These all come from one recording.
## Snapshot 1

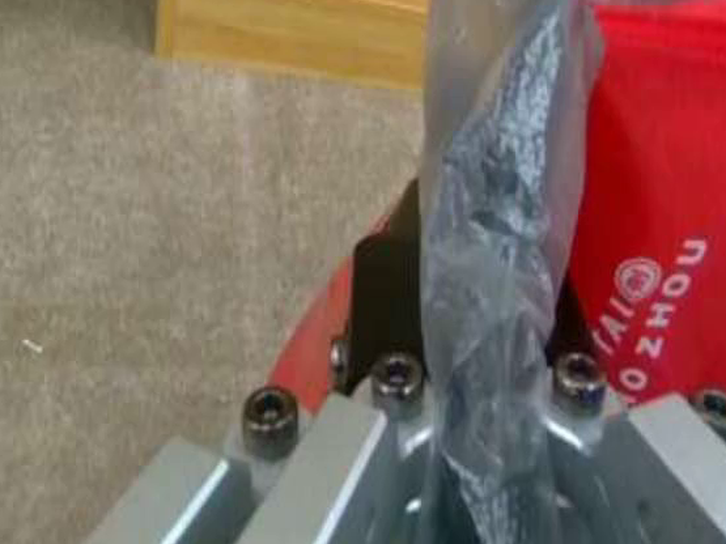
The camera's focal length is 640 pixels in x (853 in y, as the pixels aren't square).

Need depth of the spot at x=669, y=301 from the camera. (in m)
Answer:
Approx. 0.130 m.
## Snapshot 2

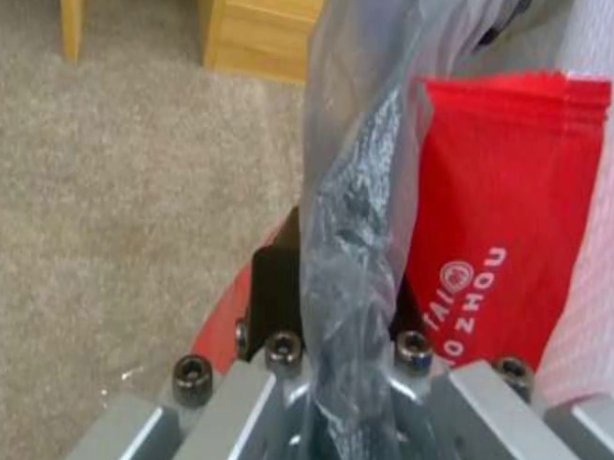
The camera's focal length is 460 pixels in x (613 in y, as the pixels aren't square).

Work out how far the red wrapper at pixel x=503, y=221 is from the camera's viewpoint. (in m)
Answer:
Approx. 0.128 m.
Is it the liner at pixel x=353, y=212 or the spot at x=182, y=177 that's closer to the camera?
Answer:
The liner at pixel x=353, y=212.
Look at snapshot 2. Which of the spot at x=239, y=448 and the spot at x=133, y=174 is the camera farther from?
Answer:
The spot at x=133, y=174.
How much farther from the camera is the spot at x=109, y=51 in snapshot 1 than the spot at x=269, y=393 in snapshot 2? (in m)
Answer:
0.564 m.
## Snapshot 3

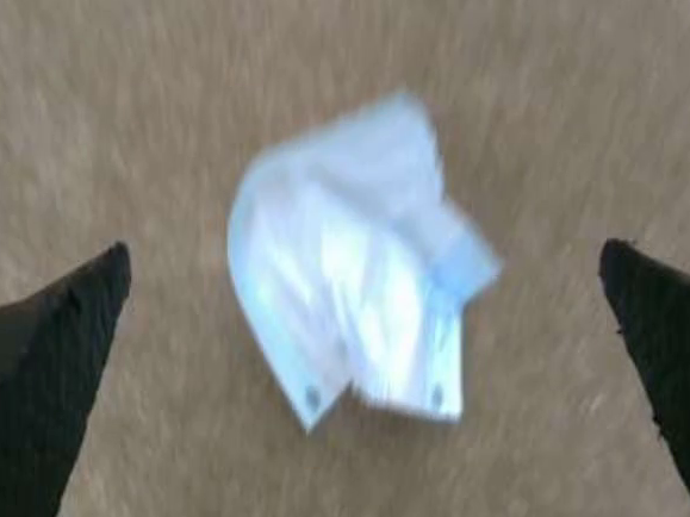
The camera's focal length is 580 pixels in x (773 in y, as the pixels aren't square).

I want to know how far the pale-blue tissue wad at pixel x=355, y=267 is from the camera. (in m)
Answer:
Approx. 0.252 m.
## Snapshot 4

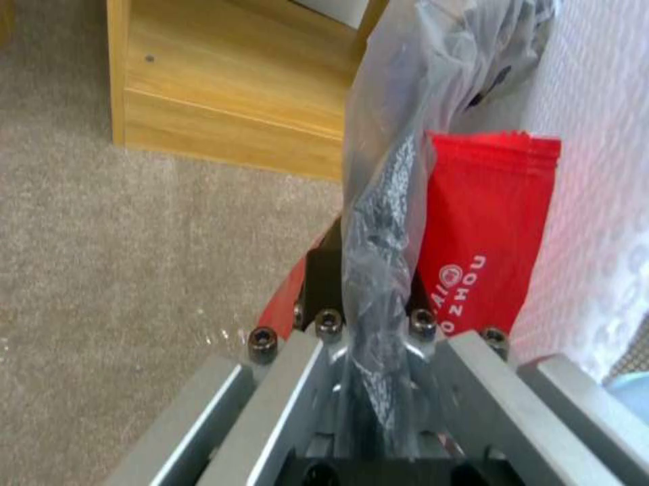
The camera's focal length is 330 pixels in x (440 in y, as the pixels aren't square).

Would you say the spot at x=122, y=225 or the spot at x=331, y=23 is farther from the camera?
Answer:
The spot at x=331, y=23.
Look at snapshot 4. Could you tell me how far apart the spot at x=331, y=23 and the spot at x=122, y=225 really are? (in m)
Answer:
Approx. 0.685 m.
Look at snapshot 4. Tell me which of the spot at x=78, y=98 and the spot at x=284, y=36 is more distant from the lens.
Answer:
The spot at x=284, y=36.
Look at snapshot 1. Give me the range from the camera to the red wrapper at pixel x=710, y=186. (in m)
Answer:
Approx. 0.120 m.
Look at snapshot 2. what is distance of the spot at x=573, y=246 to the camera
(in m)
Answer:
Approx. 0.125 m.
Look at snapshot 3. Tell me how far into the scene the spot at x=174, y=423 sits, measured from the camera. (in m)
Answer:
Approx. 0.290 m.
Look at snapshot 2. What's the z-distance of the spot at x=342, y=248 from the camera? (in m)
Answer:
Approx. 0.101 m.
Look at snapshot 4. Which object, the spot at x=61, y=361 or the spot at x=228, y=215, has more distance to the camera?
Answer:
The spot at x=228, y=215.
